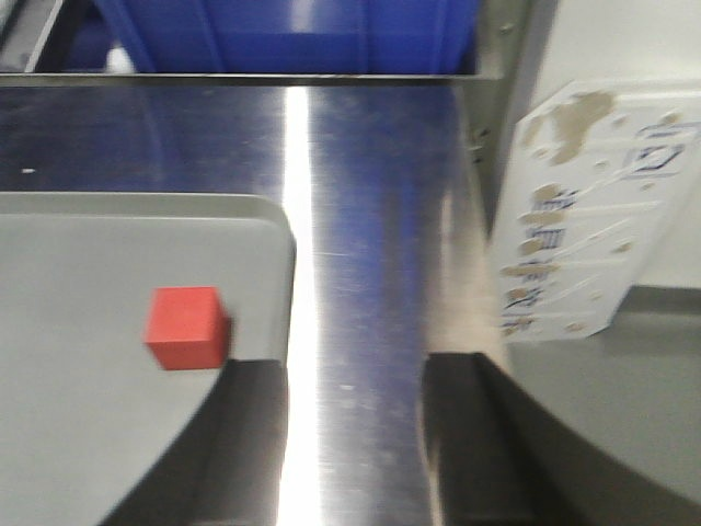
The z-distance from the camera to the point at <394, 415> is 0.298 meters.
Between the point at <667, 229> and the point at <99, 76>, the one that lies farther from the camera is the point at <667, 229>.
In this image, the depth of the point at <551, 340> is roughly 1.212 meters.
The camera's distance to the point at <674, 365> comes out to 1.159 meters.
